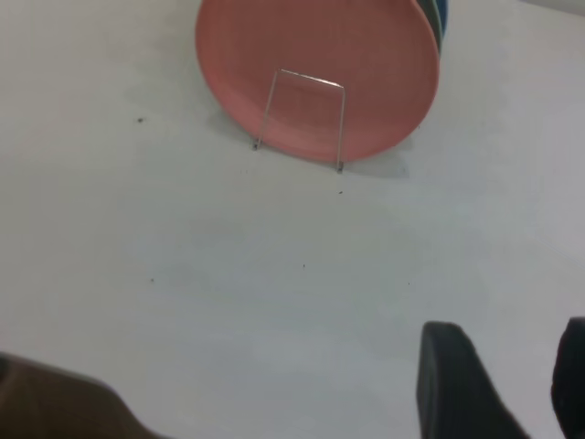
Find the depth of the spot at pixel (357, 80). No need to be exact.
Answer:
approximately 0.49 m
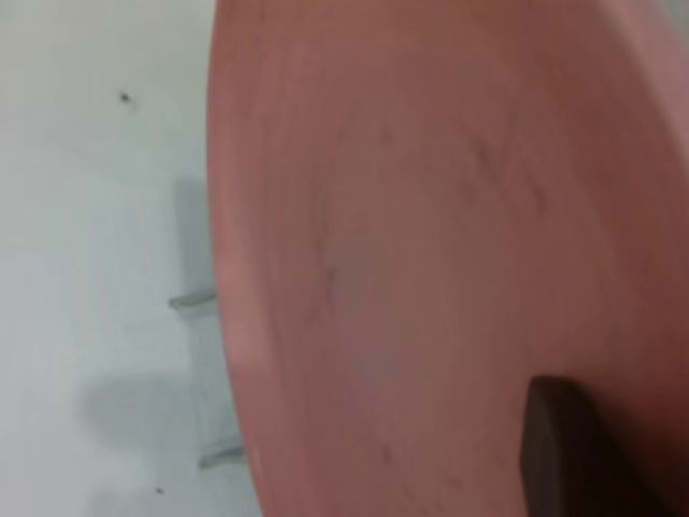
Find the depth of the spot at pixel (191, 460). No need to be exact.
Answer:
approximately 0.35 m
